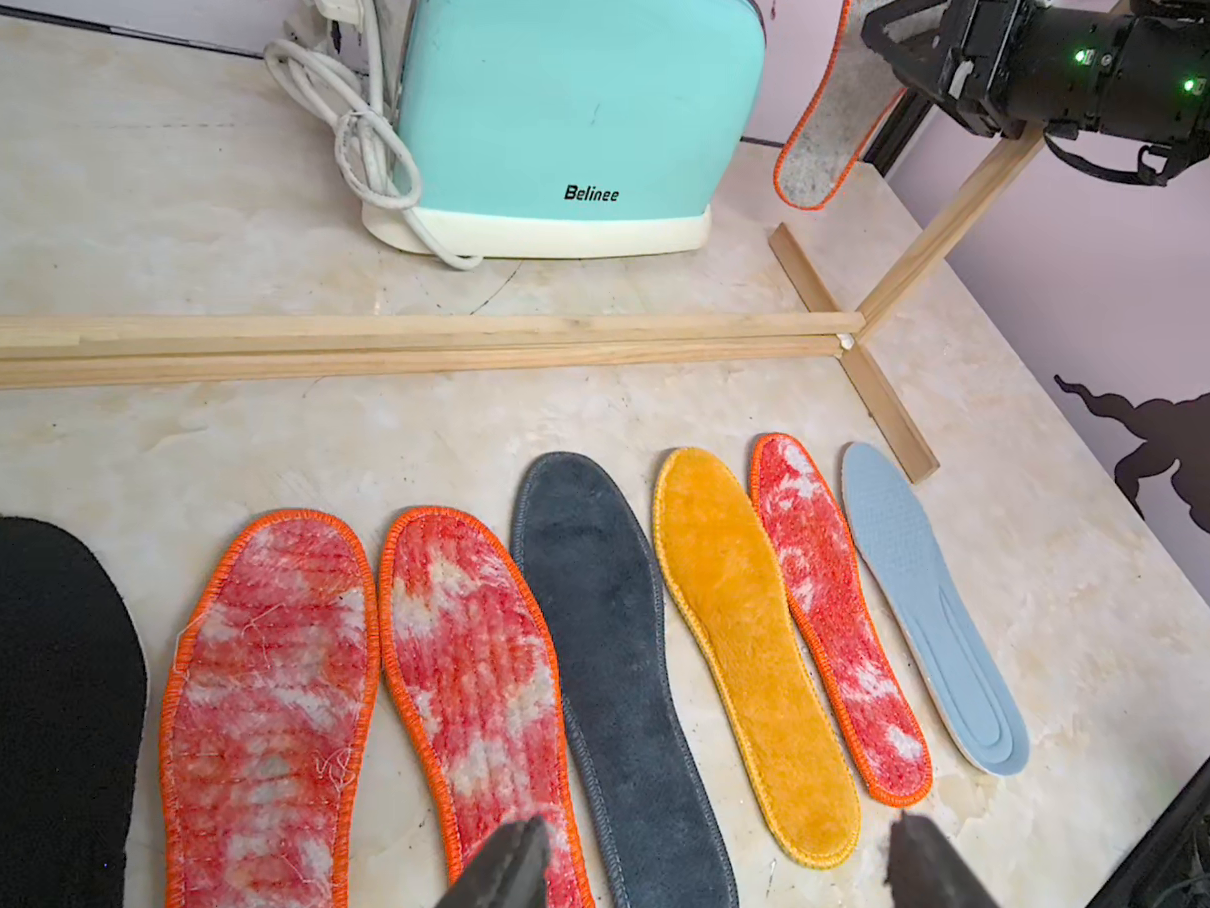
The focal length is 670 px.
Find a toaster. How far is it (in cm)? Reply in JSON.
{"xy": [569, 26], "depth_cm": 37.2}
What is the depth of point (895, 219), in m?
0.831
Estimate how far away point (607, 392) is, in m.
0.458
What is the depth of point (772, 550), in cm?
43.6
